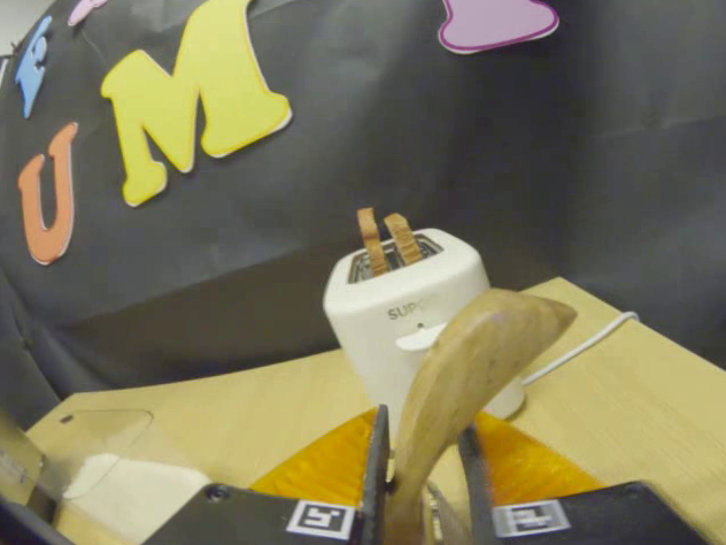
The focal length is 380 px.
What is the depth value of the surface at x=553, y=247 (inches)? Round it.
approximately 20 in
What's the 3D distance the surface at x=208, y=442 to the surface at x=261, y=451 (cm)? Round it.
approximately 10 cm
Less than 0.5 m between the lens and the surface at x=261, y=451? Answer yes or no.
yes
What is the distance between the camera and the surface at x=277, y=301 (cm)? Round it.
approximately 58 cm
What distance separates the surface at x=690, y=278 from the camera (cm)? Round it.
approximately 41 cm
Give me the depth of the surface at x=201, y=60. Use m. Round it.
approximately 0.48 m
